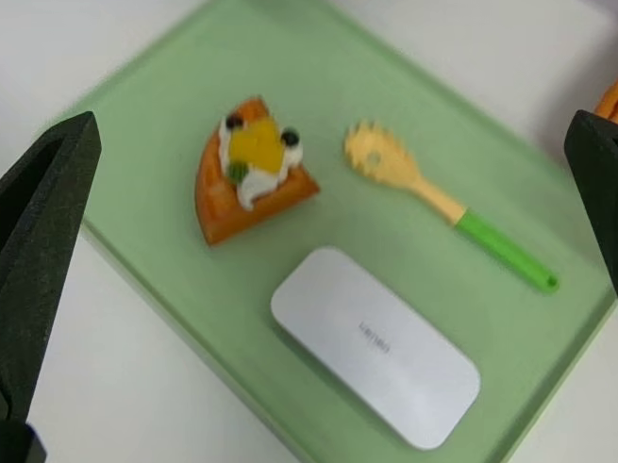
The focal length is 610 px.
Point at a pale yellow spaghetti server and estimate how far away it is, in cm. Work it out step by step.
Location: (379, 157)
Edge pixels: (347, 134), (539, 262)
Apparent size = sqrt((539 - 347)^2 + (262 - 134)^2) = 231 px
Physical size ≈ 15.7 cm
Depth = focal length * physical size / apparent size = 610 * 15.7 / 231 = 41.5 cm
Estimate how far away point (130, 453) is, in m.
0.366
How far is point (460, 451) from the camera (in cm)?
36.4
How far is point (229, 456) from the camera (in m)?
0.364
